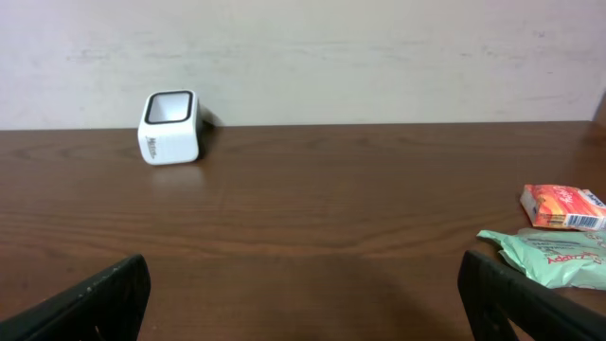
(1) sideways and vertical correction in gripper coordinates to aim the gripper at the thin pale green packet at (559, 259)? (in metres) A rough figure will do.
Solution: It's 0.25 metres right and 0.13 metres down in the gripper's frame.
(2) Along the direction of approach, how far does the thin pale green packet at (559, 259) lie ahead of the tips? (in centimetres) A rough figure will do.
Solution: I'd say 16 centimetres.
